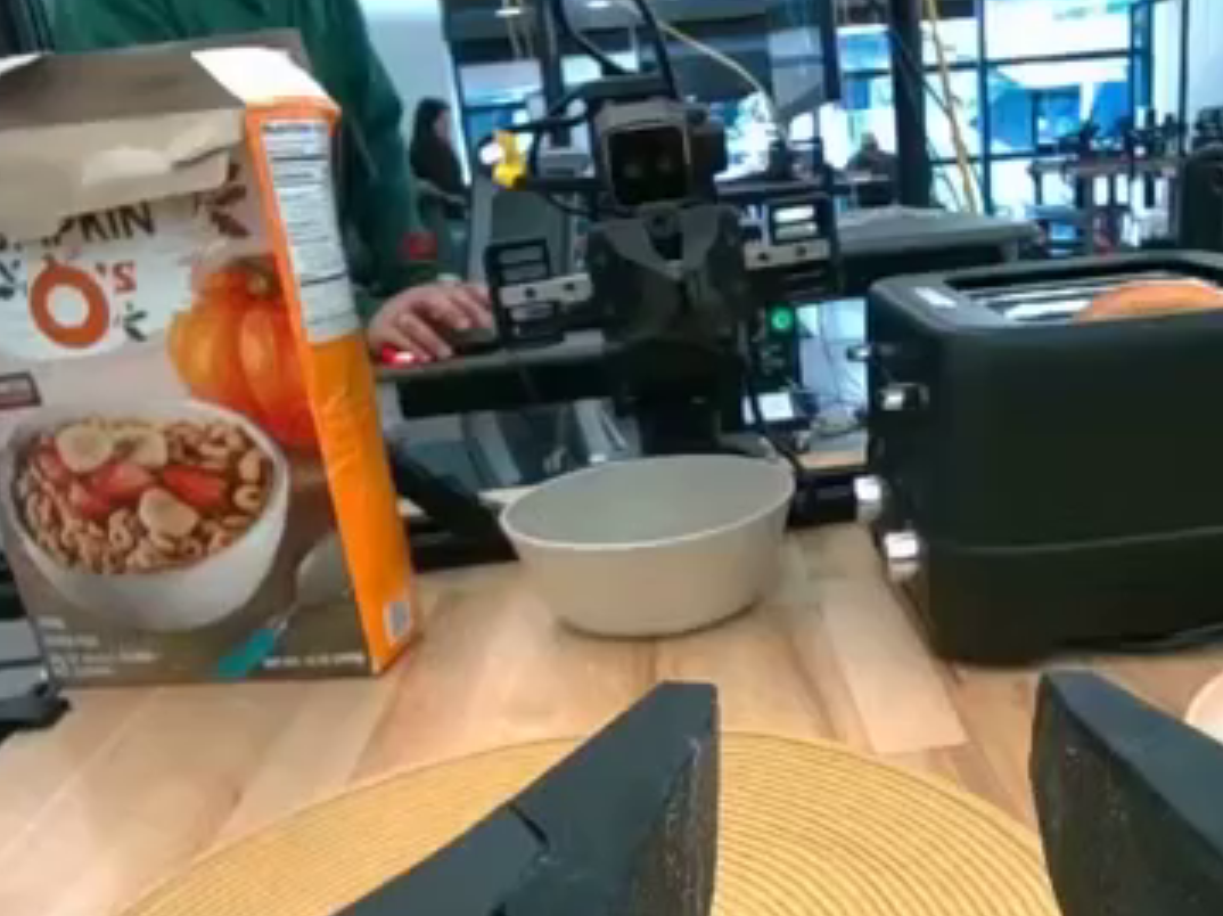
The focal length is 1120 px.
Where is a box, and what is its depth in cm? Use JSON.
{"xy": [114, 234], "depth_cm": 51.0}
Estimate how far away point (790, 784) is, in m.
0.458
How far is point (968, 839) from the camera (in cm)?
41.1
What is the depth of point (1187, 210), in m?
3.397
